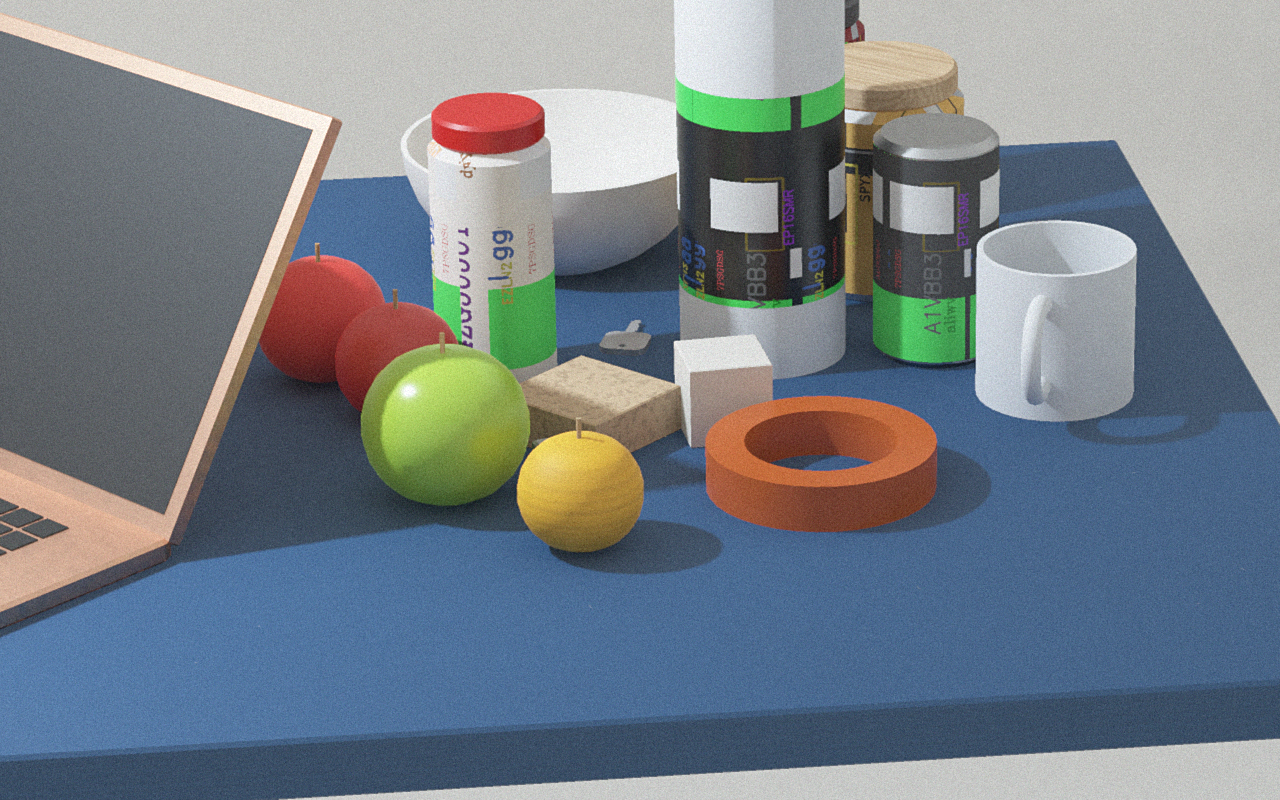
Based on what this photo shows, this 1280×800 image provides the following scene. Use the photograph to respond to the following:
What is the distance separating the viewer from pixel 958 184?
232.5cm

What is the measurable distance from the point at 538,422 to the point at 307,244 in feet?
1.10

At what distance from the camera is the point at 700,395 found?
7.430 feet

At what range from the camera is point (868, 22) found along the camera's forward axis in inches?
231.09

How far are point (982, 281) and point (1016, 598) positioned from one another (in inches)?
9.79

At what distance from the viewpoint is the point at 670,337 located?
2.42 meters

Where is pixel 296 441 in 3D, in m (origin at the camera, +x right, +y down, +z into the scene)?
(-0.175, 0.021, 2.294)

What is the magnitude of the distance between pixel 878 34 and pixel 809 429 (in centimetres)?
360.3

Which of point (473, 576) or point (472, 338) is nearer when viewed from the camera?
point (473, 576)

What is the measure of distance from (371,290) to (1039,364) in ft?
1.17

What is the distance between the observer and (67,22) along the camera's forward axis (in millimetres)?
5941

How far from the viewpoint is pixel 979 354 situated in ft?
7.61

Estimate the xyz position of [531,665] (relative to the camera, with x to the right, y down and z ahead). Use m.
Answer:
(-0.049, 0.121, 2.047)

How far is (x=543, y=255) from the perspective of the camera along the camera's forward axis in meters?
2.32

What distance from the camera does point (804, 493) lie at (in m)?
2.17

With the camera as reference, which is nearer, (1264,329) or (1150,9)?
(1264,329)

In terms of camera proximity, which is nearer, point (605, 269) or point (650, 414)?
point (650, 414)
